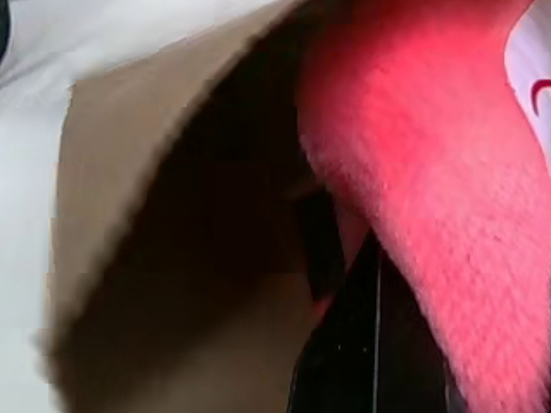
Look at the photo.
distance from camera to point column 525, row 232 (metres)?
0.063 m, roughly.
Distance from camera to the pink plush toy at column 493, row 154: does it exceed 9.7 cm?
Nope
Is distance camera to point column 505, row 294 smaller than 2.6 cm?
Nope
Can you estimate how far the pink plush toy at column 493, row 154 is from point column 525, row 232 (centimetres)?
They're about 0.8 cm apart.
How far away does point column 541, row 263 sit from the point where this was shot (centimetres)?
It's roughly 6.3 cm from the lens.
